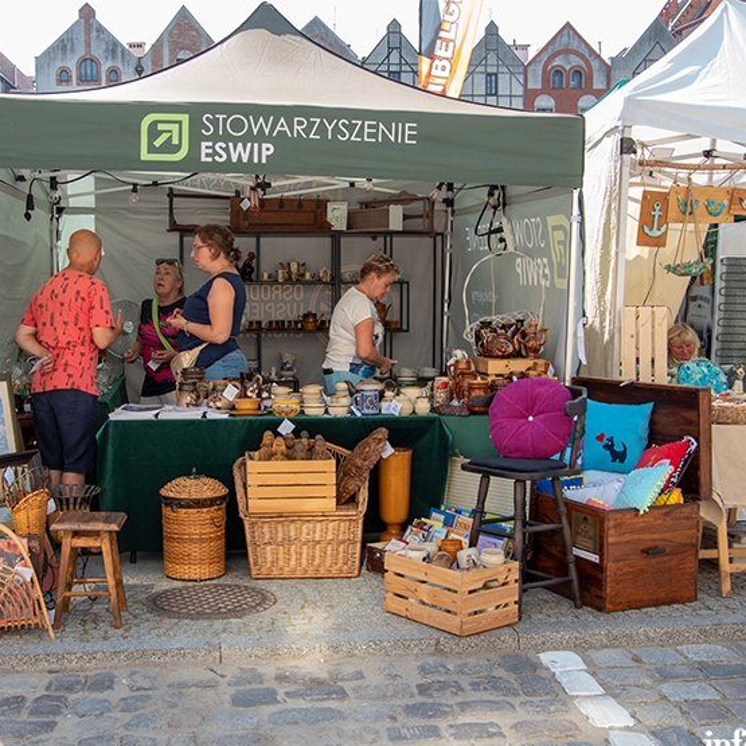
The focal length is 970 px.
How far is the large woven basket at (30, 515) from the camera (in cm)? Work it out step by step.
Opposite edges: (39, 489), (39, 536)
Physical span ≈ 21.4 cm
Span in the image = 536 - 489 = 47 px
Distance from the camera = focal length × physical span / span in the image = 970 × 21.4 / 47 = 441.7 cm
